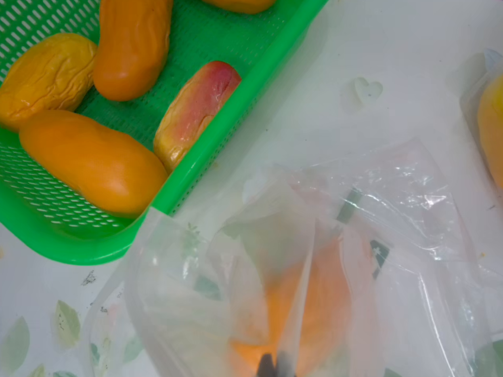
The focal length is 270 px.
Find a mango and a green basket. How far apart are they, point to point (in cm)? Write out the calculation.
Mango: pixel (49, 80), depth ≈ 25.8 cm
Green basket: pixel (2, 6), depth ≈ 24.6 cm
Gap in the image plane ≈ 6.7 cm
Depth gap = 25.8 - 24.6 = 1.2 cm
Total distance = √(gap in the image plane² + depth gap²) = √(6.7² + 1.2²) = 6.8 cm
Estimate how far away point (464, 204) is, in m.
0.286
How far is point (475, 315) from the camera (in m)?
0.262
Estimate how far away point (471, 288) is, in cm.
26.8
